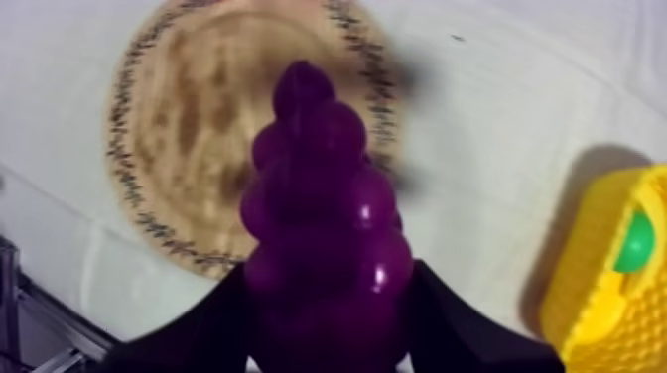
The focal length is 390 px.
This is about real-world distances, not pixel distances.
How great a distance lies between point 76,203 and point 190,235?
162 millimetres

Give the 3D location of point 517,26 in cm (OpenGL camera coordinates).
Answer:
(17.0, 15.9, -32.8)

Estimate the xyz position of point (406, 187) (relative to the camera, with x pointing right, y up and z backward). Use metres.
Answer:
(0.056, 0.000, -0.347)

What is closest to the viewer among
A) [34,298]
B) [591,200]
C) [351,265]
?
[351,265]

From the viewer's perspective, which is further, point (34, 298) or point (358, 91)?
point (34, 298)

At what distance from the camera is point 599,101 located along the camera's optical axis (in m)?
0.330

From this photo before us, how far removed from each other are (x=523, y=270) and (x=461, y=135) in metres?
0.149

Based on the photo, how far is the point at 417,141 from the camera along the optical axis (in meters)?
0.343

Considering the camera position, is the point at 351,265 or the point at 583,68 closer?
the point at 351,265

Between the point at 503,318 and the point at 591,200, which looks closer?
the point at 591,200

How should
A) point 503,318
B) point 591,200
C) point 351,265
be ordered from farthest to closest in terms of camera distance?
point 503,318, point 591,200, point 351,265

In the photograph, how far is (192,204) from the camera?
356 mm

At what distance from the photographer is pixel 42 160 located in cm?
36.9

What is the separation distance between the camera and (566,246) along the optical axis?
1.095 ft

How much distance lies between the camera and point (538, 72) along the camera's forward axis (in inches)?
13.05

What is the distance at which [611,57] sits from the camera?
0.325 metres

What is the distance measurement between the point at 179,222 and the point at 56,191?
18.8 centimetres

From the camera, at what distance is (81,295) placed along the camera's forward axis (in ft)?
1.255

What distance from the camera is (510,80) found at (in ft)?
1.095

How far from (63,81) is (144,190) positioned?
0.185m

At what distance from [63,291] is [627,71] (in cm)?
72.2

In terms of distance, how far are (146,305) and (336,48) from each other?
336mm

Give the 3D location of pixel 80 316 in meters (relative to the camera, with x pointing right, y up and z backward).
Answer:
(-0.336, -0.164, -0.388)
